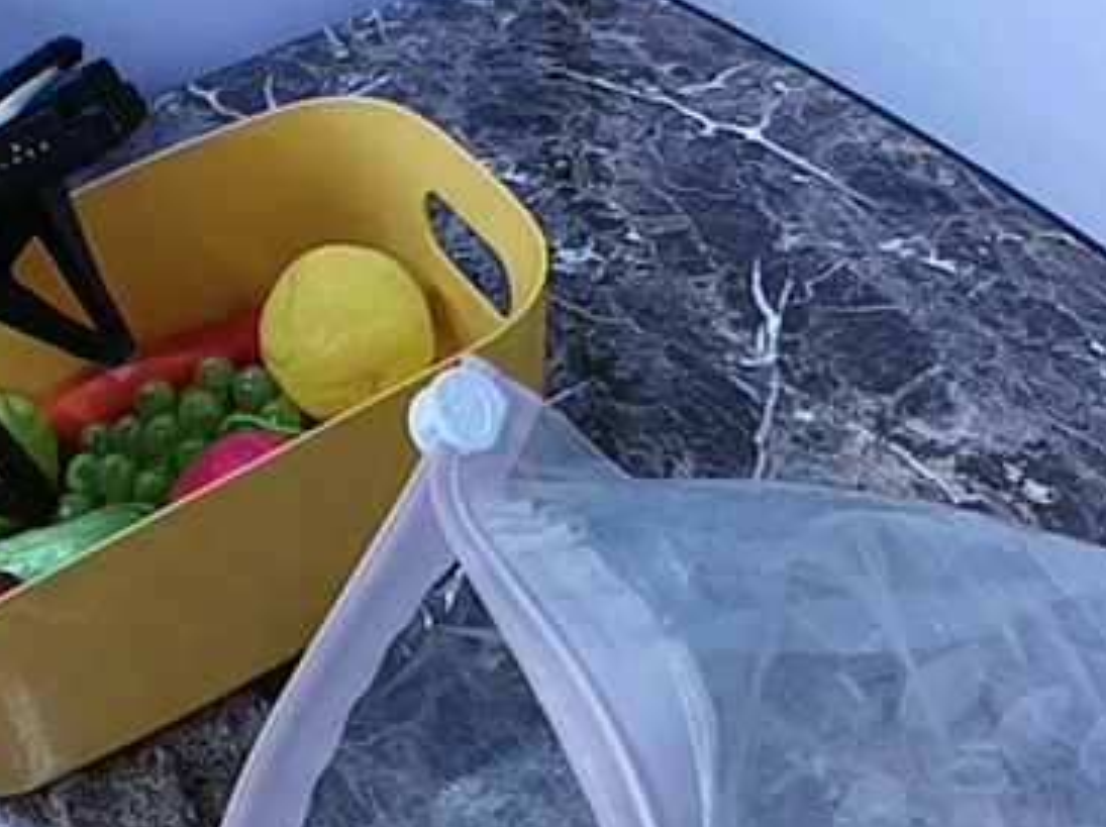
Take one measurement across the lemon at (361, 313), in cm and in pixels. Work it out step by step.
Real size ≈ 7.2 cm
Endpoints: (265, 362), (417, 286)
Size in pixels = √((417 − 265)² + (362 − 286)²) = 170 px
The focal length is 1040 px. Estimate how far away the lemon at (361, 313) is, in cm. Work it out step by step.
Depth = focal length × real size / size in pixels = 1040 × 7.2 / 170 = 44.0 cm
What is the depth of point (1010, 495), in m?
0.43
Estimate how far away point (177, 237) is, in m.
0.43
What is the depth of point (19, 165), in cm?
24.2
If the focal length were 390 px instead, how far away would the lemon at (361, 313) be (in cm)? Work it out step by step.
Depth = focal length × real size / size in pixels = 390 × 7.2 / 170 = 16.5 cm
